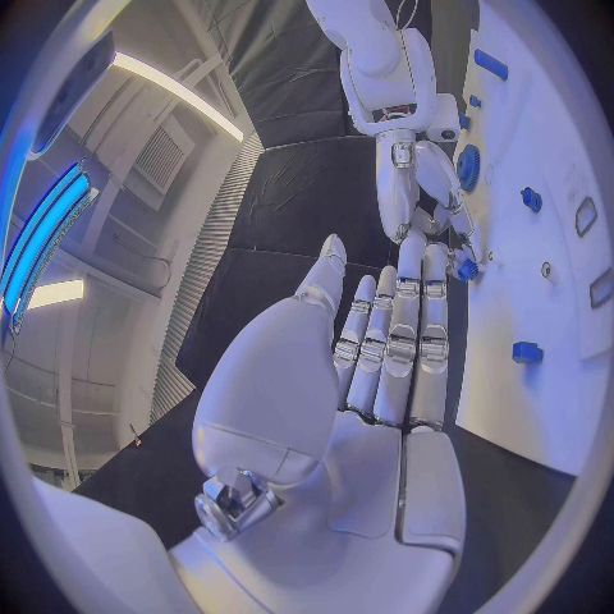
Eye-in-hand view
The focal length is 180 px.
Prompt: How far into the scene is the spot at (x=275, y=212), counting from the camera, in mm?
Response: 1058 mm.

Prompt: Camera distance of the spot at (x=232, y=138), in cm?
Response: 168 cm.

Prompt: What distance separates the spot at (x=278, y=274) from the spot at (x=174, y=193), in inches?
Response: 74 in.

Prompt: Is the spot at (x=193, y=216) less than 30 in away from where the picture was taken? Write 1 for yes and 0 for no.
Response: 0

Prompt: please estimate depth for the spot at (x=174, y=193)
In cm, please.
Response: 156 cm.

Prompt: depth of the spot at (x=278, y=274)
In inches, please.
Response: 37 in.

